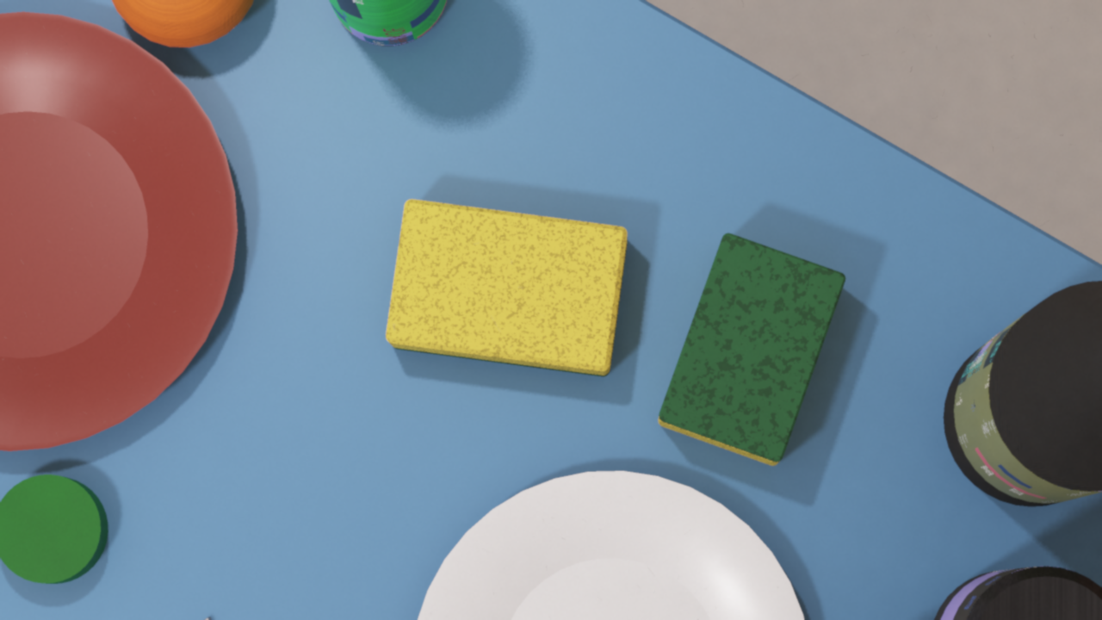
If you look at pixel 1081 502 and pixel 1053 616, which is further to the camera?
pixel 1081 502

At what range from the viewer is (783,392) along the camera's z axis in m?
1.146

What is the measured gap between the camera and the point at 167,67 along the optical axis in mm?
1186

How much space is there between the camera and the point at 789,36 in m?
2.027

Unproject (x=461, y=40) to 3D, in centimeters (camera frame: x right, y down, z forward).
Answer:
(-4.0, -12.0, 120.3)

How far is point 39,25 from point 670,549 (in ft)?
1.179

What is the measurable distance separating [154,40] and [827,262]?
30.9 cm

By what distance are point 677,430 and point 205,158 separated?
237mm

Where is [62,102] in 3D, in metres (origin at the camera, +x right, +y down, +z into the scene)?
(-0.216, -0.092, 1.198)

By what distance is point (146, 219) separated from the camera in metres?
1.194

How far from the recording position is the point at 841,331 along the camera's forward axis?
1183 millimetres

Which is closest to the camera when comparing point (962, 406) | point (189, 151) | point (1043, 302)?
point (1043, 302)

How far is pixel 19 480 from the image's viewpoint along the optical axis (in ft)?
3.893

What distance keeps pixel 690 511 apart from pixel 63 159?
0.317 metres

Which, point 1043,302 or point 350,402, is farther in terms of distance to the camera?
point 350,402

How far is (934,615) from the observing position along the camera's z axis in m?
1.169

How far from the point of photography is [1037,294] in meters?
1.183
